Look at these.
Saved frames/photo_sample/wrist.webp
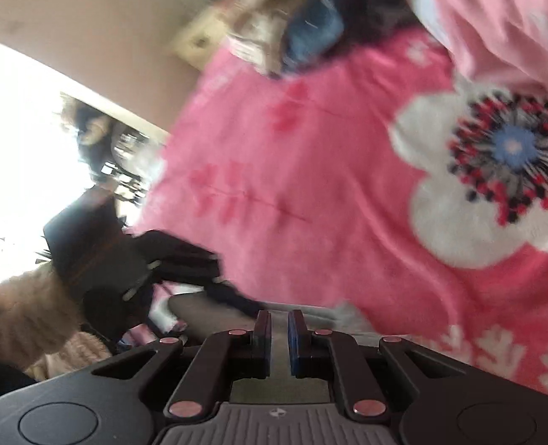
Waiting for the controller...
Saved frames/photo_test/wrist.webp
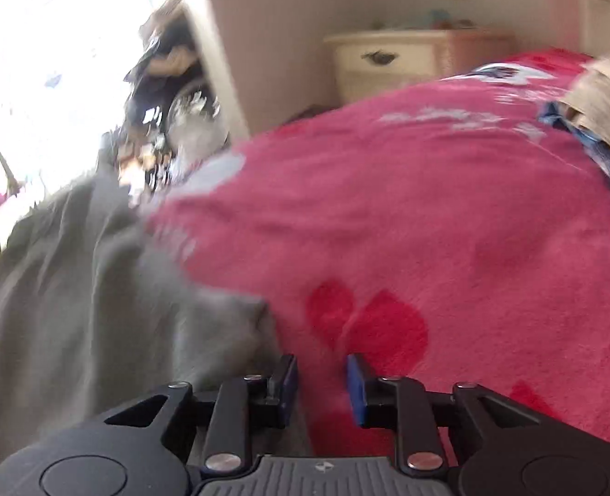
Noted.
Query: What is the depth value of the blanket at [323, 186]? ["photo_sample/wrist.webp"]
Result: 343 mm.
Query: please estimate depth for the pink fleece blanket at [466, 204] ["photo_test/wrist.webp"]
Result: 204 mm.
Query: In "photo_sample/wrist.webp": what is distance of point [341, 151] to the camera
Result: 345 mm.
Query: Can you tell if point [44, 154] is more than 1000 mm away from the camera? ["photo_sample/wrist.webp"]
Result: Yes.
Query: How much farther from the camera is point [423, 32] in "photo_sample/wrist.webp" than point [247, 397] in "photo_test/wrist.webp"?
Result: 230 mm.
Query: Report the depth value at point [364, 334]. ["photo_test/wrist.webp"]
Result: 149 mm.
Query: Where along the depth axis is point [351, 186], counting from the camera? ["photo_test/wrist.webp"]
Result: 250 mm.
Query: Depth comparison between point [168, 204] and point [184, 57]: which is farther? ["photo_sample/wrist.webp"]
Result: Point [184, 57].
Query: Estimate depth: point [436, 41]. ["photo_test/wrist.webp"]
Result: 735 mm.
